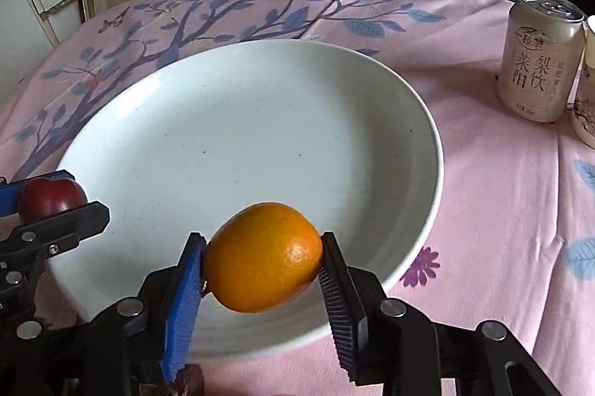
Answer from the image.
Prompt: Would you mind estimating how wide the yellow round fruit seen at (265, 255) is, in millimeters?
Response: 37 mm

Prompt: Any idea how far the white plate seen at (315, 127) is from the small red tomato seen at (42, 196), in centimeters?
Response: 18.2 cm

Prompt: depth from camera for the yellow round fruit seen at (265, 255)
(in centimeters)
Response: 9.8 cm

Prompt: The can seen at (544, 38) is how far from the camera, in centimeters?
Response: 16.6 cm

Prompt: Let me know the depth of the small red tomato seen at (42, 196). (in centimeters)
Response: 15.0 cm

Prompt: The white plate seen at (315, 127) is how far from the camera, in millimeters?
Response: 246 mm

